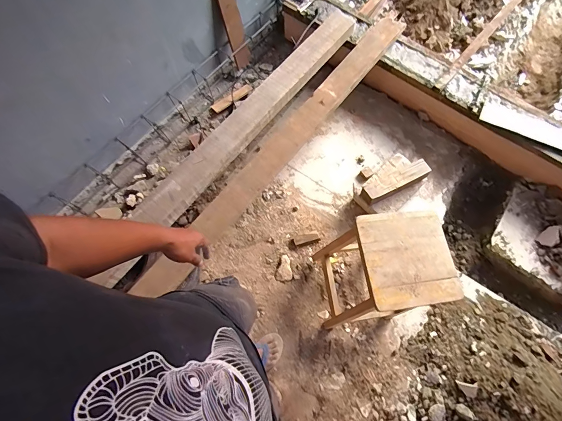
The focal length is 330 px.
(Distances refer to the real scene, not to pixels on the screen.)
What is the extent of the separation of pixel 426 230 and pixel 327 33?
1173mm

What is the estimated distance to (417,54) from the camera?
1730 millimetres

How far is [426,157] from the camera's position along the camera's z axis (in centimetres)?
171.9

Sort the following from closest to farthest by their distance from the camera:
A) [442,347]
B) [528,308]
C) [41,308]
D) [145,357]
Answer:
1. [41,308]
2. [145,357]
3. [442,347]
4. [528,308]

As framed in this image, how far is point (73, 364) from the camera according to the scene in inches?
8.03

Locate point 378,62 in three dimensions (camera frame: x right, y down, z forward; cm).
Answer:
(51.8, -78.0, 172.3)

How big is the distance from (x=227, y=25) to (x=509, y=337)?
1.926m

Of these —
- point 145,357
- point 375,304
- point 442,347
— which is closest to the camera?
point 145,357

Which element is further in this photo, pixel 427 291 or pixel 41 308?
pixel 427 291

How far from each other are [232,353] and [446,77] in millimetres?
1734

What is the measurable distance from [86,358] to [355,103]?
1.862m

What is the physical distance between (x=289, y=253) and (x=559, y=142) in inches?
53.55

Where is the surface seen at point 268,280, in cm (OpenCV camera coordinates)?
(-4.9, 30.8, 148.0)

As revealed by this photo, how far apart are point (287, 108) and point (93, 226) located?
1.616 meters

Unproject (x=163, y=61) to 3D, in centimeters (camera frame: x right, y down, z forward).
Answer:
(-56.1, -72.4, 166.5)

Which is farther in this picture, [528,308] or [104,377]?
[528,308]

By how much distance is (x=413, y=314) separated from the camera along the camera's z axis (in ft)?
4.734

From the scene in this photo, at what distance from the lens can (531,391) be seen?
118.5 cm

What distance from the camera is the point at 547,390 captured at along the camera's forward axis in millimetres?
1198

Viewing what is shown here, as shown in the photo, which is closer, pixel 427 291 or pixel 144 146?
pixel 427 291

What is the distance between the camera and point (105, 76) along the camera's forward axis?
140.1cm

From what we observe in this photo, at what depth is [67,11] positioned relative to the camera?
110.3cm

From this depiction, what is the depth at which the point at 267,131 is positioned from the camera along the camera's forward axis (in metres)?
1.793
